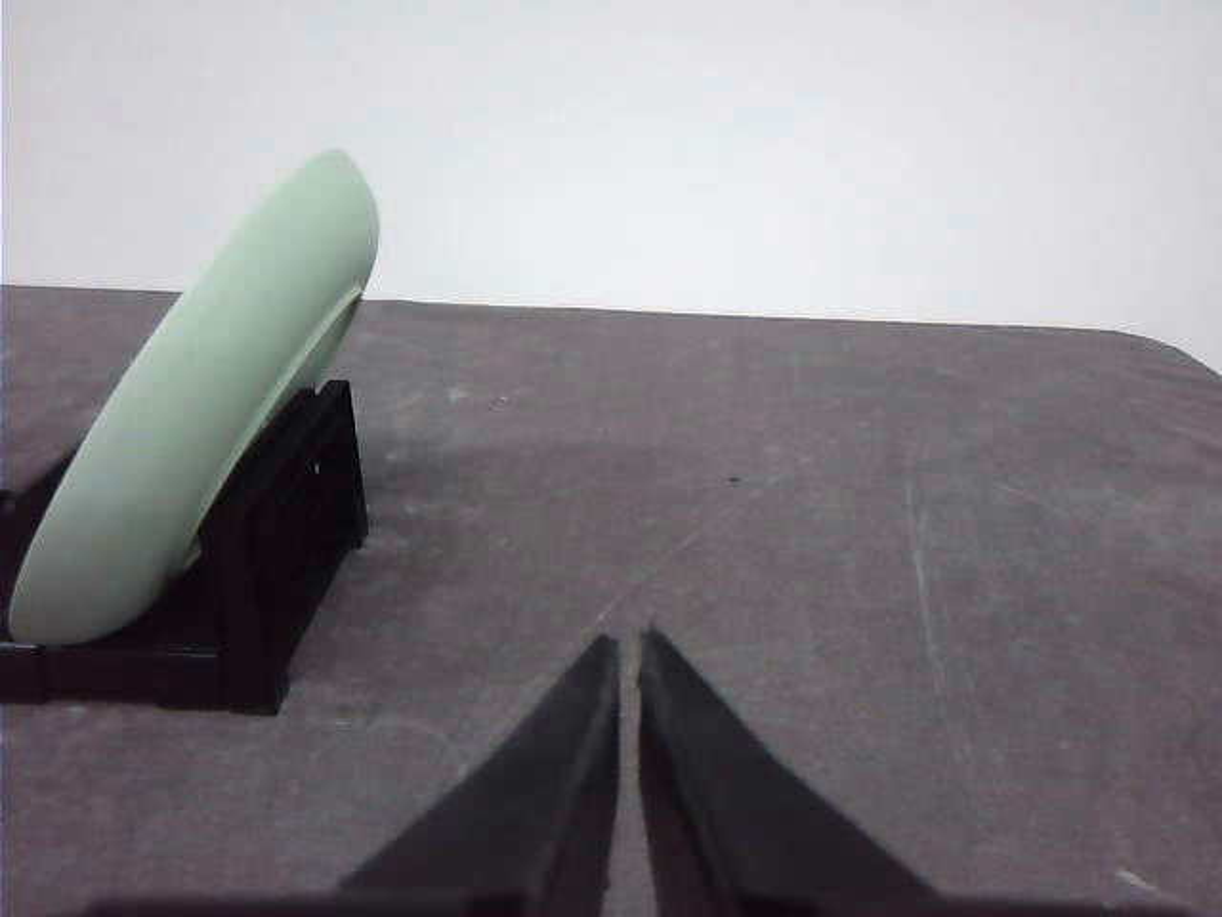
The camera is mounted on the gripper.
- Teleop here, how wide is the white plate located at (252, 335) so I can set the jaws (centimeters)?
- 4.2cm or so.
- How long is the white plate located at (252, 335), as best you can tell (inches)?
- Probably 6.9in.
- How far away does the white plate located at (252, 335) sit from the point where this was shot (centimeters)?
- 23.8cm or so.
